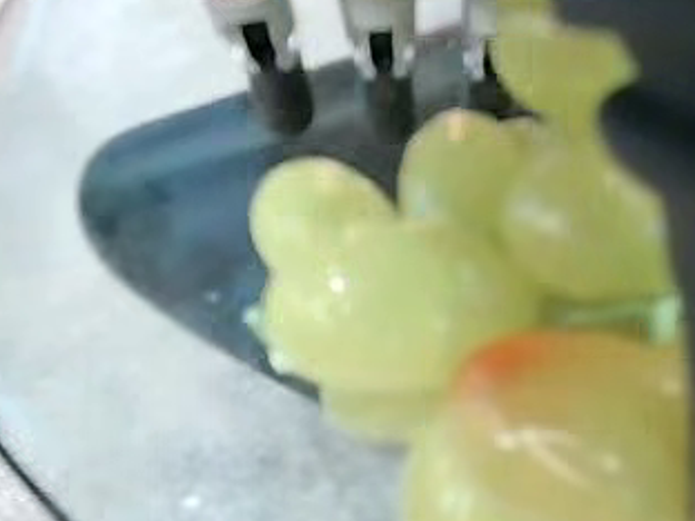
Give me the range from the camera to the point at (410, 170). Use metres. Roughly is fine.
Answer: 0.15 m
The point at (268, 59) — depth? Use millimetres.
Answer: 154 mm
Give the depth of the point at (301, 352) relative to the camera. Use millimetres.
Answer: 131 mm
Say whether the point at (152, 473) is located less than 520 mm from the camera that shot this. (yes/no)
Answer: yes
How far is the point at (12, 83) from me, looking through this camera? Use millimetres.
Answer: 376 mm
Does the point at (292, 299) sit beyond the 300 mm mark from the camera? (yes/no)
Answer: no
